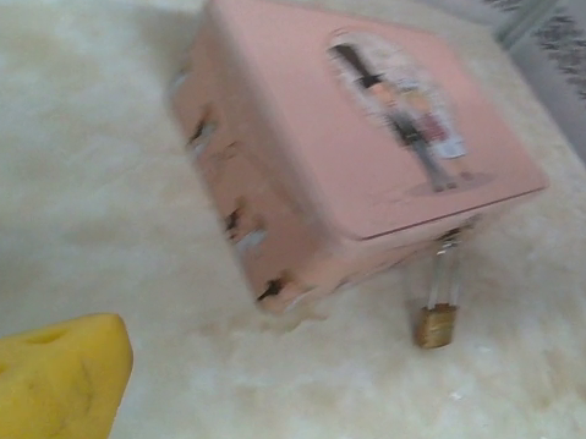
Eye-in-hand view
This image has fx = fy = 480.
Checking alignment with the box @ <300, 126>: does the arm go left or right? left
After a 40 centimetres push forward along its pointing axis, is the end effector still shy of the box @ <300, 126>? no
